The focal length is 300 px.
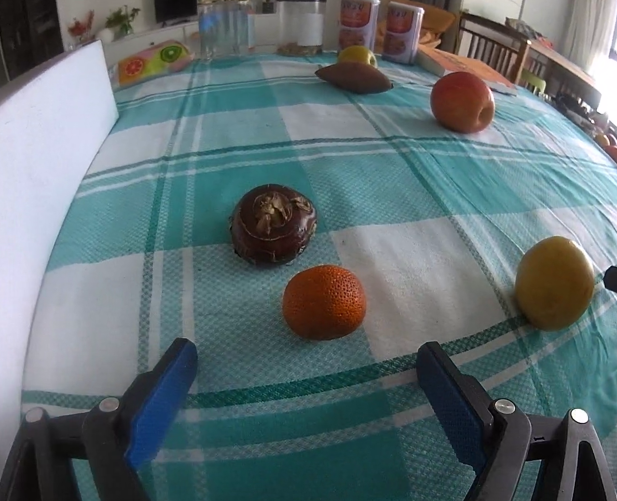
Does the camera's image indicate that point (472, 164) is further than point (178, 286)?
Yes

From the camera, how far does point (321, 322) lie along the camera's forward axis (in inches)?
4.08

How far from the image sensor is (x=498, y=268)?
149 mm

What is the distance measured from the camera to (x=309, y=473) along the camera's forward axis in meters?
0.085

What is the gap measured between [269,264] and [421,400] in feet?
0.305

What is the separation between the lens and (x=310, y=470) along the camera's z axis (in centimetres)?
8.5

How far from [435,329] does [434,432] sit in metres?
0.047

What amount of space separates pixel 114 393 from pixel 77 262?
0.086 m

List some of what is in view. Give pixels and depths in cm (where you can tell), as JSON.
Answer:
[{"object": "green apple", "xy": [357, 56], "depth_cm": 31.2}, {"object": "yellow pear", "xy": [554, 283], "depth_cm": 10.5}, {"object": "dark brown round fruit", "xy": [274, 224], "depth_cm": 13.4}, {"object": "box", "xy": [5, 174]}, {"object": "brown sweet potato", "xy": [352, 78], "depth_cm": 29.1}, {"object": "checked tablecloth", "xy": [222, 106], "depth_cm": 26.5}]

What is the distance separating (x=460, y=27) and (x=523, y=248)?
2452 millimetres

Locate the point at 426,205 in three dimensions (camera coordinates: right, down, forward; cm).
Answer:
(7.5, -2.9, 17.9)

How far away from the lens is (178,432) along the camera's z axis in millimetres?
90

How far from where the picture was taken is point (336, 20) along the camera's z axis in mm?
402

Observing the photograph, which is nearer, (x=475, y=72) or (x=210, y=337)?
(x=210, y=337)

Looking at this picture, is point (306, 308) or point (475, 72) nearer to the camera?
point (306, 308)

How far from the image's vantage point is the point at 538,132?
0.319 m

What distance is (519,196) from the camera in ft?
0.665

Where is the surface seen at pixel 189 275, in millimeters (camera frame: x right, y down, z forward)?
(-58, 12, 136)
